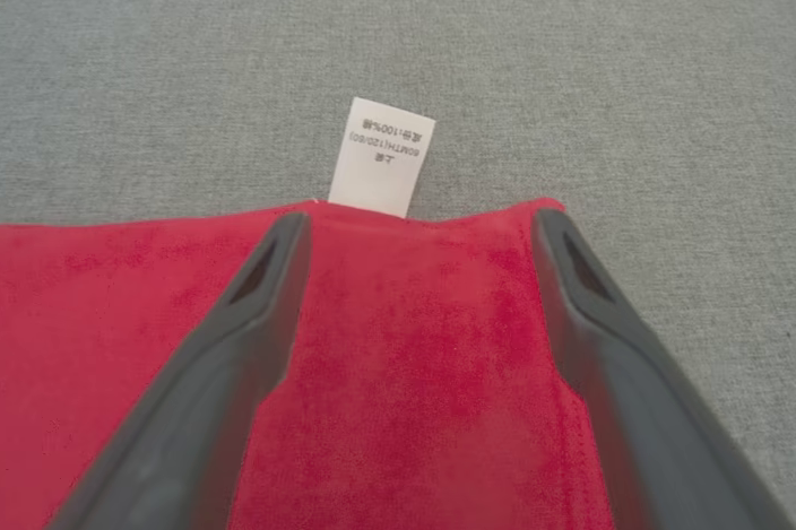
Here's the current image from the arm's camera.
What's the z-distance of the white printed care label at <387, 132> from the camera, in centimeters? 16.3 centimeters
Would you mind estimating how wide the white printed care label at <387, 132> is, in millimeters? 25 millimeters
